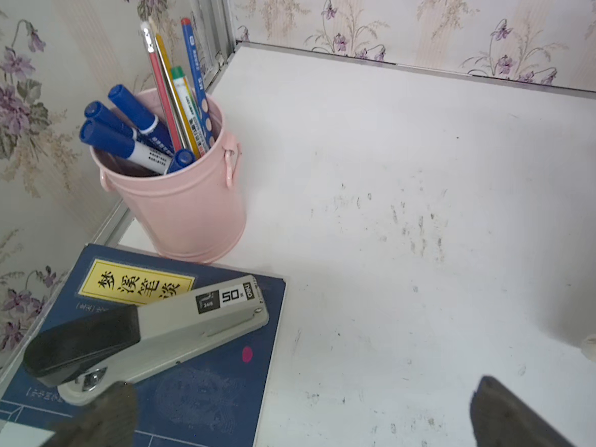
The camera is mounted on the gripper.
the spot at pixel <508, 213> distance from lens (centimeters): 33.5
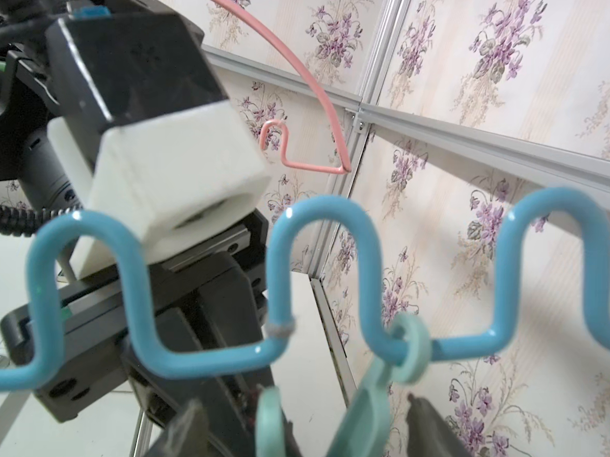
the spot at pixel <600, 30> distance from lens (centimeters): 31.8
